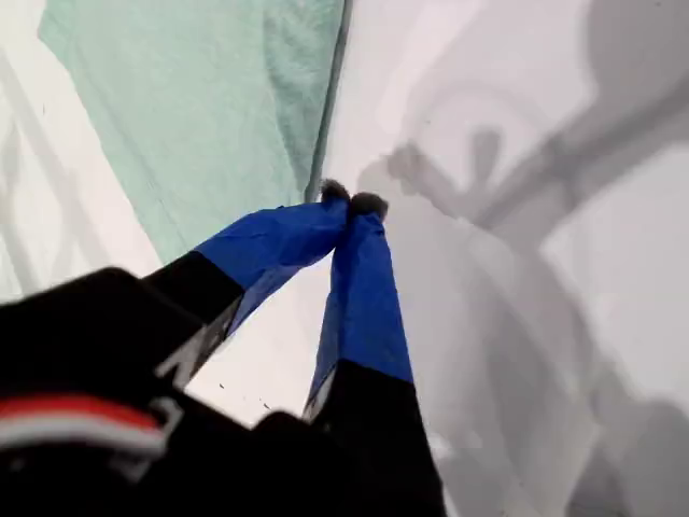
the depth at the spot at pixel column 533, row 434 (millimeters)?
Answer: ~168mm
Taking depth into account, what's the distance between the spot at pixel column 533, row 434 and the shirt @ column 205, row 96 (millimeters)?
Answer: ~202mm
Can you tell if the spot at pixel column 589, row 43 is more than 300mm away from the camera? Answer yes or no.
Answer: No
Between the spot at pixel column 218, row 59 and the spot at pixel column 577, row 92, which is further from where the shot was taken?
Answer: The spot at pixel column 218, row 59
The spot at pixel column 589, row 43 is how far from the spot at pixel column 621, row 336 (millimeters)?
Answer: ~77mm
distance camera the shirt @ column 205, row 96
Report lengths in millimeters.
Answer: ~254mm
